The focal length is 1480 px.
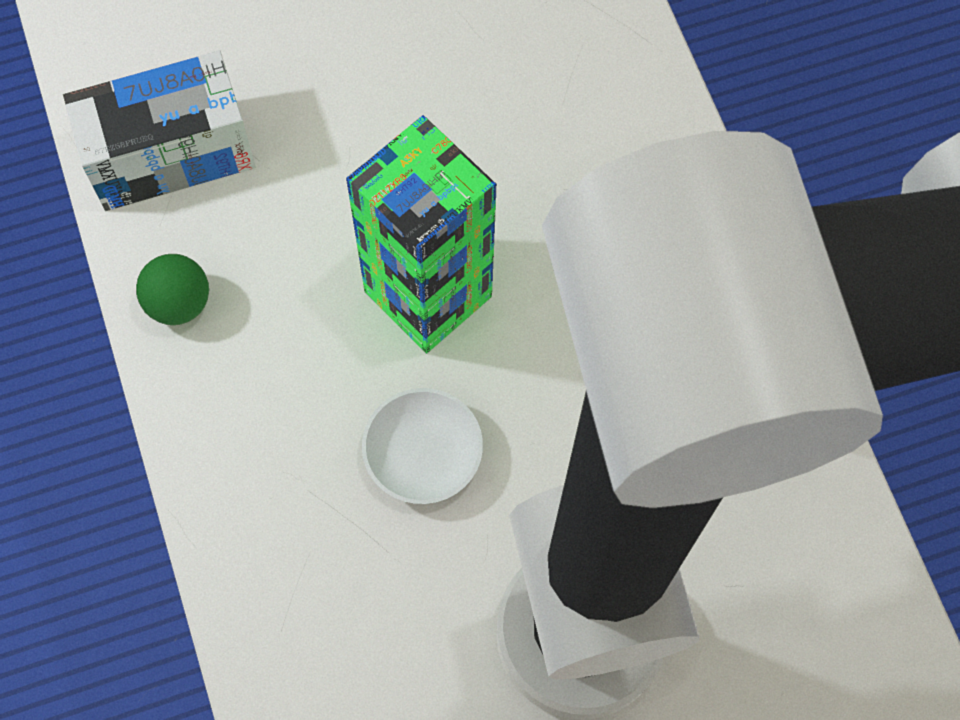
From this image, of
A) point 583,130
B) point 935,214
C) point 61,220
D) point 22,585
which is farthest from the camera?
point 61,220

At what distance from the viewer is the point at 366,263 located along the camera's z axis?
110.5cm

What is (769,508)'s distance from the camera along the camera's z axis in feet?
3.654

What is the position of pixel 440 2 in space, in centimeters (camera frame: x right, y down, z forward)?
(-3.4, -30.6, 126.8)

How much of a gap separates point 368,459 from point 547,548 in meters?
0.270

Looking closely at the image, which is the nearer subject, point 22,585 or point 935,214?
point 935,214

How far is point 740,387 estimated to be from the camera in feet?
1.500

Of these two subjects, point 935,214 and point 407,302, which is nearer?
point 935,214

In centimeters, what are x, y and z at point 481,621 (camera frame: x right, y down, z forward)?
(0.1, 19.1, 108.2)

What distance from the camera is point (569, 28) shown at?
126.0 cm

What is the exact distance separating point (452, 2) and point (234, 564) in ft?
1.685

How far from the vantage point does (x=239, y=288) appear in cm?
117.3

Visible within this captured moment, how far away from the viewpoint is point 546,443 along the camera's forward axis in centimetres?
113.0

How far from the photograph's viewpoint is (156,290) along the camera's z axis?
3.658ft

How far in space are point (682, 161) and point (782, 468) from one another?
0.115m

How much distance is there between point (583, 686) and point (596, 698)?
0.012 m

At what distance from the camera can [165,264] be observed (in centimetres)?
112.1
